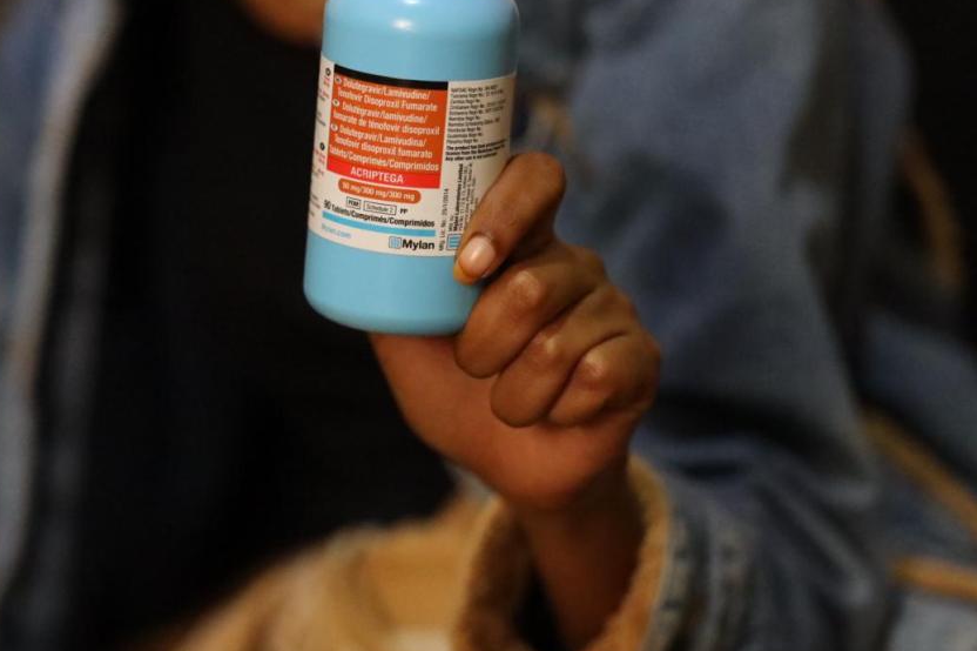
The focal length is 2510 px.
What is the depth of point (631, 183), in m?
0.780
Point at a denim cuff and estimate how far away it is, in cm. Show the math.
Location: (608, 650)
Edge pixels: (456, 646), (688, 579)
Size in pixels = sqrt((688 - 456)^2 + (646 - 579)^2) = 241 px
Actual size ≈ 7.2 cm
Distance from the camera = focal length * actual size / size in pixels = 2510 * 7.2 / 241 = 75.0 cm
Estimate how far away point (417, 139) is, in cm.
62.5
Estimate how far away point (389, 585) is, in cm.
87.5
